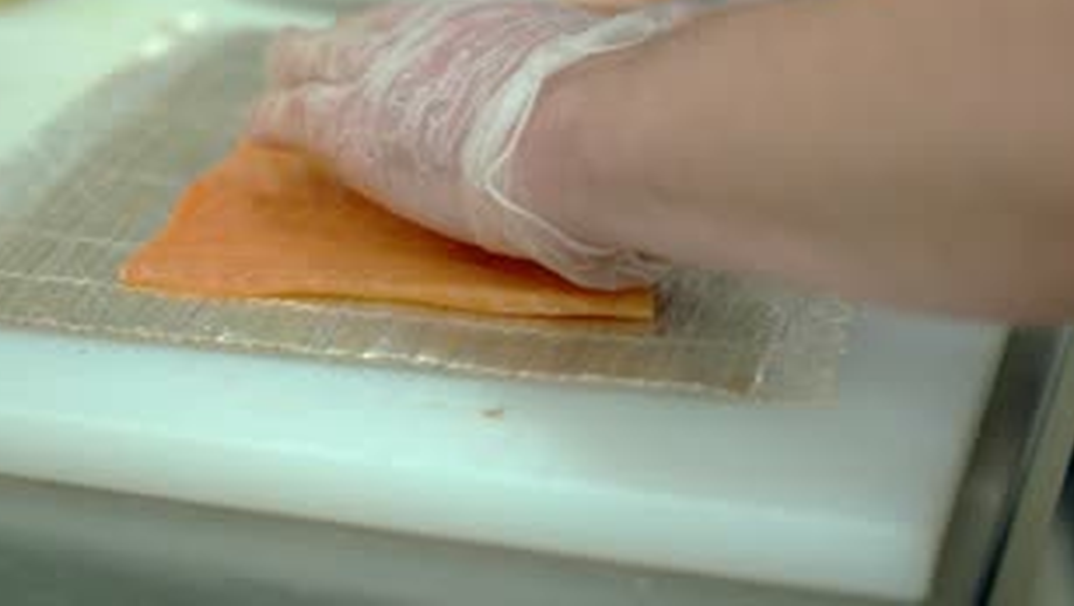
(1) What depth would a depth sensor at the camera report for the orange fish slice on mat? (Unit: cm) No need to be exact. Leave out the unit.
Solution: 94
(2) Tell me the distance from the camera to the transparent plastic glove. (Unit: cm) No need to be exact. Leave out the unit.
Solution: 92
